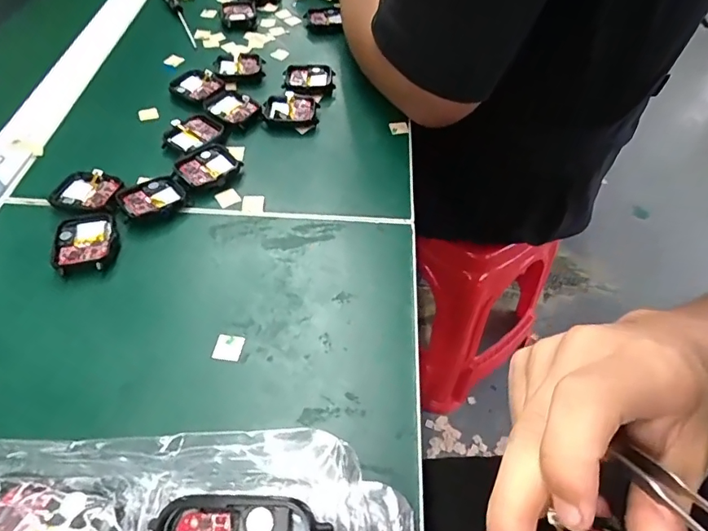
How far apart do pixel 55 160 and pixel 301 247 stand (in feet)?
0.711

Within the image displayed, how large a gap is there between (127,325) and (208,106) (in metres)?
0.211

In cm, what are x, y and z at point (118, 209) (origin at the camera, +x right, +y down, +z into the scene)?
(-16.4, -3.9, 33.8)

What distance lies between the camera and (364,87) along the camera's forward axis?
44.9cm

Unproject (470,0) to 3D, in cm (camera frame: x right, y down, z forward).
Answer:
(8.7, -19.7, 35.4)

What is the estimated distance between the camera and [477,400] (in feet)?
3.443

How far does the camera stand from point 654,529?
16.7 cm

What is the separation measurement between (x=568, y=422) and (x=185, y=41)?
504 millimetres

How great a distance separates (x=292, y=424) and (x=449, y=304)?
23.88 inches

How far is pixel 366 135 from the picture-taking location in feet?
1.382

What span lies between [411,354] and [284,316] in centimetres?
8.2

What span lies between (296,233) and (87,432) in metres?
0.171

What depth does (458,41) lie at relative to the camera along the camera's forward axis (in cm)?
40.4

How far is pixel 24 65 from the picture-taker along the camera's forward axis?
63.08 inches

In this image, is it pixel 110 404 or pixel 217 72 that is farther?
pixel 217 72

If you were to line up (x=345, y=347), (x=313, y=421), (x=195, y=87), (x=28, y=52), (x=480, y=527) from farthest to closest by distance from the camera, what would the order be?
(x=28, y=52)
(x=480, y=527)
(x=195, y=87)
(x=345, y=347)
(x=313, y=421)

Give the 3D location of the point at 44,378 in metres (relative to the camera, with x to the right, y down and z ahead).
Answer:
(-0.174, 0.063, 0.272)

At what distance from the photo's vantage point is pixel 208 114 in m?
0.404

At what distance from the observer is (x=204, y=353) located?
0.928 ft

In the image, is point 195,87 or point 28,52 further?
point 28,52

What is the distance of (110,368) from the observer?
27.5 centimetres

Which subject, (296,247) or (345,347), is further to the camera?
(296,247)

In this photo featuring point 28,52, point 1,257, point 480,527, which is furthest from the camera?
point 28,52
